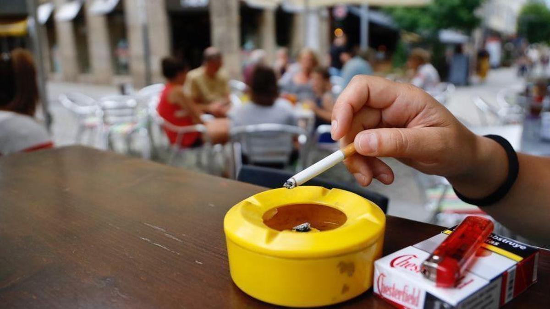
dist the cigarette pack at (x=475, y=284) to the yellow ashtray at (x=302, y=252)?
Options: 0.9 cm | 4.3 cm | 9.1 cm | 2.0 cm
9.1 cm
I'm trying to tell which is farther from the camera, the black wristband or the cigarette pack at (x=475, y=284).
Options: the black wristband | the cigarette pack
the black wristband
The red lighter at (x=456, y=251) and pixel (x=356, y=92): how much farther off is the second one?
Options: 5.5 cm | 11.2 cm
11.2 cm
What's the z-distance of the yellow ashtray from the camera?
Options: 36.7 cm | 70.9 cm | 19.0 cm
36.7 cm
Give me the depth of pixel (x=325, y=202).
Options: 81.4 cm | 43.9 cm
43.9 cm
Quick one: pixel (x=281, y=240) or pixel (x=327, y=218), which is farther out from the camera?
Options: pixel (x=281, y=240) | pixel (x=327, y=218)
pixel (x=327, y=218)
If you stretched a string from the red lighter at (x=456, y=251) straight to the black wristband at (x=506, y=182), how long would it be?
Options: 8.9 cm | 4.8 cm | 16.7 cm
16.7 cm
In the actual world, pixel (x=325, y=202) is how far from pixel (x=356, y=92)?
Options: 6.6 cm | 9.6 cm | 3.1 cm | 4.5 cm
9.6 cm
